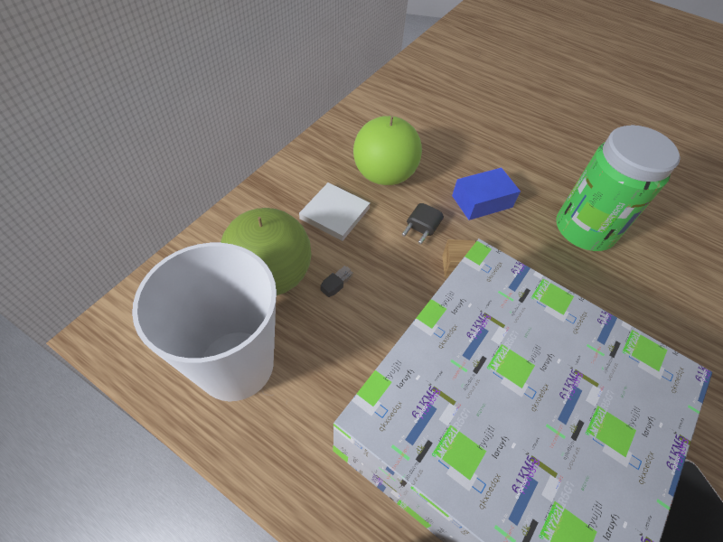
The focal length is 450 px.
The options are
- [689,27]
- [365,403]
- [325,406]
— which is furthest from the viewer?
[689,27]

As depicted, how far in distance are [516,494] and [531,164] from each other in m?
0.401

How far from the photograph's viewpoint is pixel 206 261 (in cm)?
32.9

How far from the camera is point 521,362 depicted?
1.046 feet

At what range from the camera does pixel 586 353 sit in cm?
32.5

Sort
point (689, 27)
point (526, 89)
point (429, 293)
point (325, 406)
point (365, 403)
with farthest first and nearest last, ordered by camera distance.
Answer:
point (689, 27)
point (526, 89)
point (429, 293)
point (325, 406)
point (365, 403)

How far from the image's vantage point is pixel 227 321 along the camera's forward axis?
0.386 metres

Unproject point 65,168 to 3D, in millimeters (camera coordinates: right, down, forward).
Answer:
(-374, -130, 572)

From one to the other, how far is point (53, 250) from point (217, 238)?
1.027ft

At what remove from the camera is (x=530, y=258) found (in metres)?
0.470

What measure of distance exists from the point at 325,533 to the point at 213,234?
0.967 feet

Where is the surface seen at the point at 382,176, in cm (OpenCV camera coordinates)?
(2.3, -10.0, 48.1)

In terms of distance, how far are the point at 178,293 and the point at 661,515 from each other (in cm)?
34.4

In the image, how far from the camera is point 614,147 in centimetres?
39.8

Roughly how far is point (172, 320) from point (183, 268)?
0.041 metres

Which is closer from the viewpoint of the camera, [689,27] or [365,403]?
[365,403]

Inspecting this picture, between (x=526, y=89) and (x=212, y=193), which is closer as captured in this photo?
(x=526, y=89)

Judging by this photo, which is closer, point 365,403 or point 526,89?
point 365,403

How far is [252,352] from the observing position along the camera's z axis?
0.972 feet

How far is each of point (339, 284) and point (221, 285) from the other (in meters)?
0.114

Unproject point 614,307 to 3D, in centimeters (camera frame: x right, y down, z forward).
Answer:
(24.6, 3.6, 44.2)

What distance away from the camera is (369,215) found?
49.2 centimetres

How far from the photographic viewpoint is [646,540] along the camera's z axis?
0.261 meters
